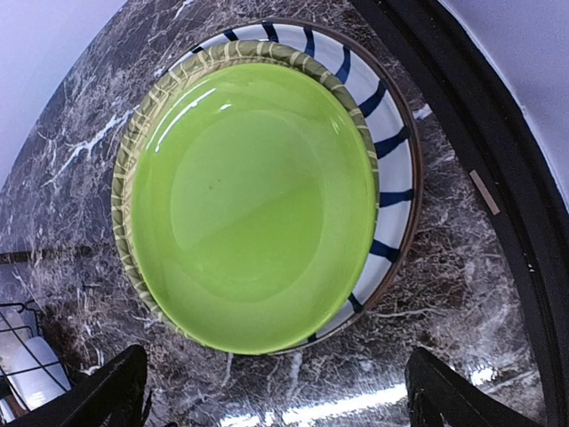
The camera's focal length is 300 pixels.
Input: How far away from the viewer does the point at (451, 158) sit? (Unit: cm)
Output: 14.9
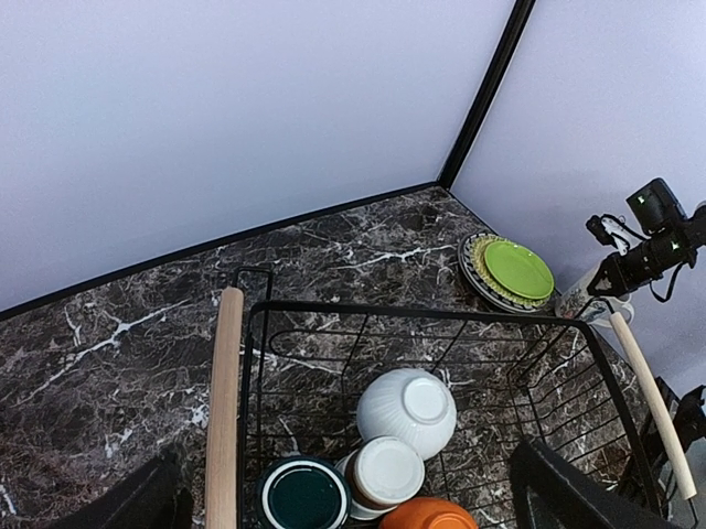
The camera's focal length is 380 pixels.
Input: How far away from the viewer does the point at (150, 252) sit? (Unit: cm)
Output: 53.9
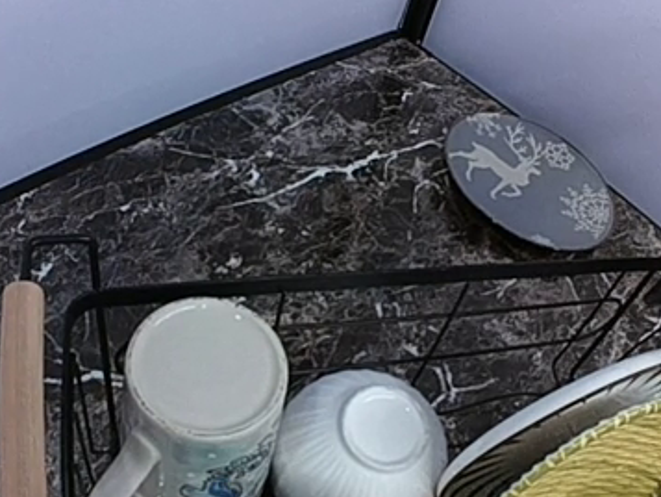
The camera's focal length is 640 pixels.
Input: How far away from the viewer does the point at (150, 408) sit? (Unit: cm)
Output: 26.0
